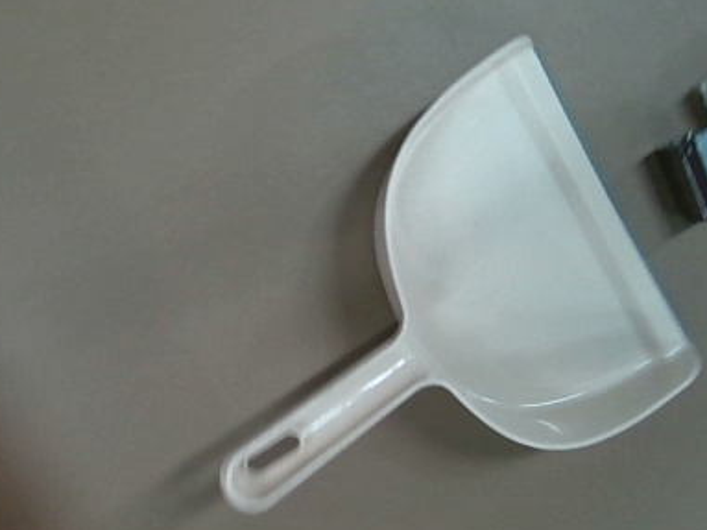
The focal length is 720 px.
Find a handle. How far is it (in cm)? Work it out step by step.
Pixel: (261, 471)
Edge pixels: (227, 498), (415, 359)
Size in pixels = sqrt((415 - 227)^2 + (498 - 359)^2) = 234 px
True size ≈ 13.2 cm
Distance from the camera = focal length * true size / size in pixels = 720 * 13.2 / 234 = 40.6 cm
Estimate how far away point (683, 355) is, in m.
0.46
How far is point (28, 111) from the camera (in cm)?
40.8
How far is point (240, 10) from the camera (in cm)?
41.5
